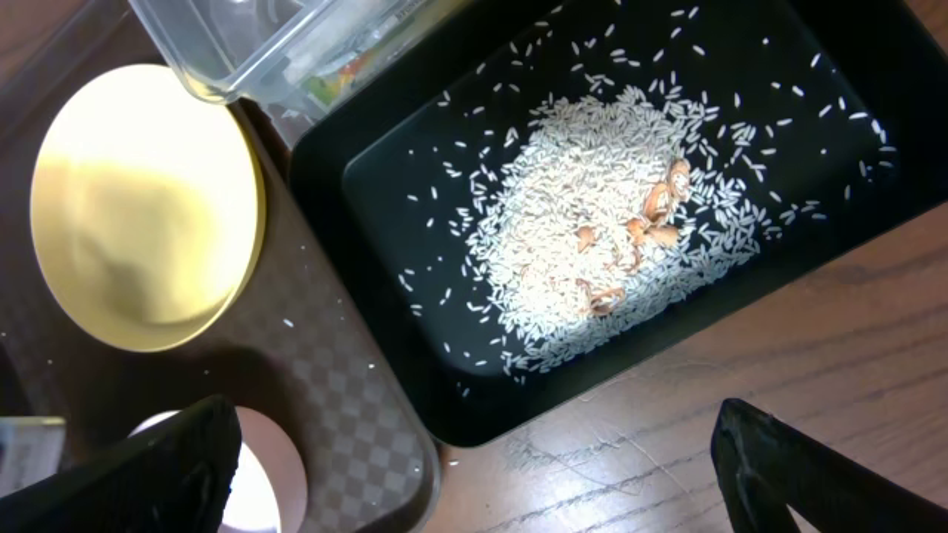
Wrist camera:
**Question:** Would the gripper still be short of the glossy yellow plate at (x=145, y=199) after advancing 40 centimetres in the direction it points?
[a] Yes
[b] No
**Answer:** b

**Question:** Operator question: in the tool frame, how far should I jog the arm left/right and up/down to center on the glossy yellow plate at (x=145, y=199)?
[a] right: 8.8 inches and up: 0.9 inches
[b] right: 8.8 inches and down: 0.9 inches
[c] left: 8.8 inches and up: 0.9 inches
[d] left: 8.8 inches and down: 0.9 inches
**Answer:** d

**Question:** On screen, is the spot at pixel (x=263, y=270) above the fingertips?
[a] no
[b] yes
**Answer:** b

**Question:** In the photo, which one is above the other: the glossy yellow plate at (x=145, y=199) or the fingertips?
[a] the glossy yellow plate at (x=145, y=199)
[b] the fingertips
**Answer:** a

